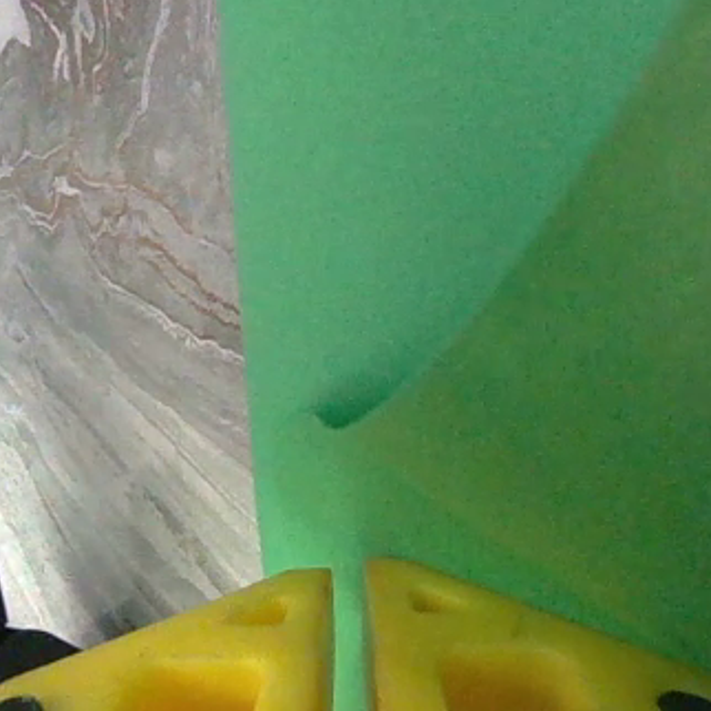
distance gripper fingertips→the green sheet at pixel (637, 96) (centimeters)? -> 6.2cm away.
